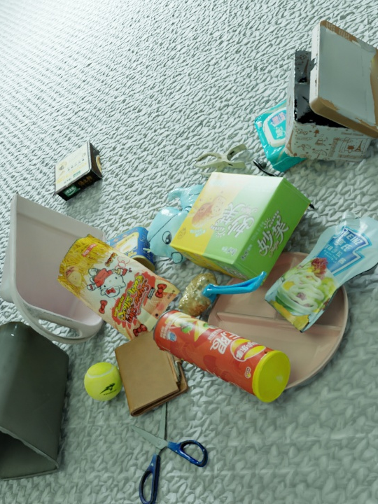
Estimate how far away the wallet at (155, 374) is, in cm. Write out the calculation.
Edges: (132, 339), (163, 404)
True span across the view ≈ 11.9 cm
Span in pixels = √((163 − 132)² + (404 − 339)²) = 72 px
Focal length ≈ 640 px
Distance from the camera = focal length × true span / span in pixels = 640 × 11.9 / 72 = 105.8 cm
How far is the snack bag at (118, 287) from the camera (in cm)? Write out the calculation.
Edges: (67, 251), (160, 317)
True span across the view ≈ 20.5 cm
Span in pixels = √((160 − 67)² + (317 − 251)²) = 114 px
Distance from the camera = focal length × true span / span in pixels = 640 × 20.5 / 114 = 115.1 cm
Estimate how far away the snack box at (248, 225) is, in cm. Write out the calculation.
Edges: (283, 177), (225, 274)
True span across the view ≈ 18.5 cm
Span in pixels = √((283 − 225)² + (274 − 177)²) = 113 px
Distance from the camera = focal length × true span / span in pixels = 640 × 18.5 / 113 = 104.8 cm
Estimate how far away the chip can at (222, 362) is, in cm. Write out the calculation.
Edges: (158, 319), (286, 386)
True span across the view ≈ 21.0 cm
Span in pixels = √((286 − 158)² + (386 − 319)²) = 144 px
Distance from the camera = focal length × true span / span in pixels = 640 × 21.0 / 144 = 93.3 cm
